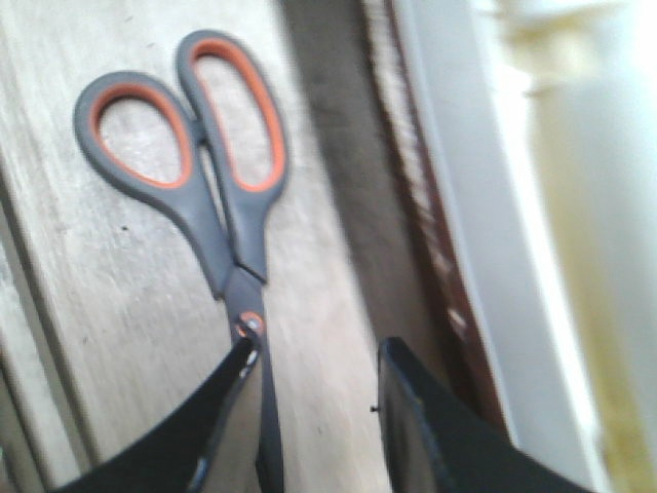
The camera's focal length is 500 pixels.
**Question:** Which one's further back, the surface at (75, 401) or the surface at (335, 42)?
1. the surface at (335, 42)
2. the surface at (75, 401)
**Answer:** 1.

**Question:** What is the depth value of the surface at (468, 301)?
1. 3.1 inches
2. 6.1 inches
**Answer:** 2.

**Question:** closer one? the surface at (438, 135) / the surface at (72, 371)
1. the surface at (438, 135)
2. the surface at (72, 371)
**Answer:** 1.

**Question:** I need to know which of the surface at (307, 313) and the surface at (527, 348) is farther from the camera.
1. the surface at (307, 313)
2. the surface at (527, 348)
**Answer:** 1.

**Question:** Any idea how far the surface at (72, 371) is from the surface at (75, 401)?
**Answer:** 0.4 inches

